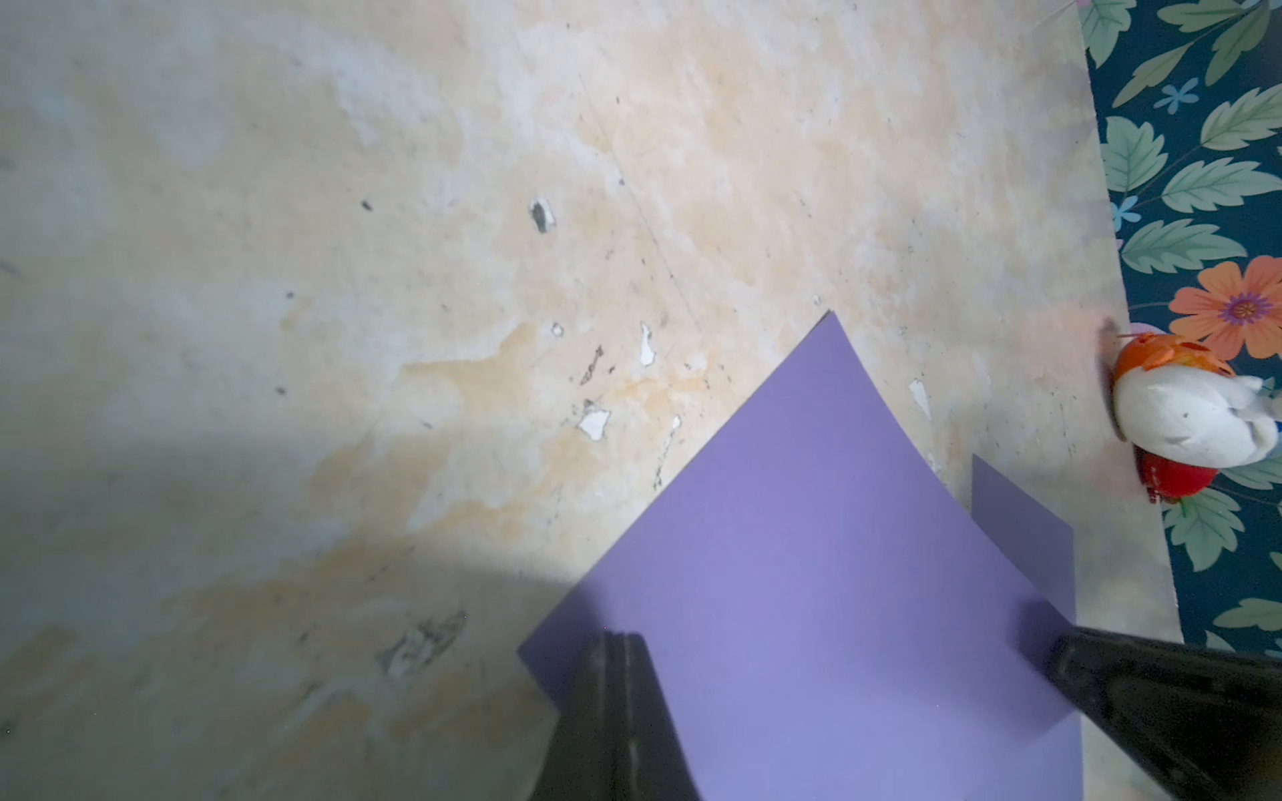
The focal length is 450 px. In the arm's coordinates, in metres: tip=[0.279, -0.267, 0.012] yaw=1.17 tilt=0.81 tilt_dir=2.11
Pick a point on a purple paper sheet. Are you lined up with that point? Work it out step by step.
Purple paper sheet: pixel (848, 632)
Going straight down, the gripper lands at: (612, 649)
Error right in the image ≈ 0.074 m
Error up in the image ≈ -0.006 m, after correcting for the viewing angle (in raw pixels, the point is above the landing spot)
Image right, in the arm's axes = (cos(yaw), sin(yaw)) = (cos(1.17), sin(1.17)) = (0.390, 0.921)
Image up, in the arm's axes = (-sin(yaw), cos(yaw)) = (-0.921, 0.390)
Move = error right × image right + error up × image up = 0.074 × (0.390, 0.921) + (-0.006) × (-0.921, 0.390) = (0.034, 0.066) m
Target = tip + move = (0.279, -0.267) + (0.034, 0.066) = (0.313, -0.201) m
Length of the move = √(0.034² + 0.066²) = 0.074 m
Lined up (within 0.02 m)? 0.074 ≥ 0.02, so no
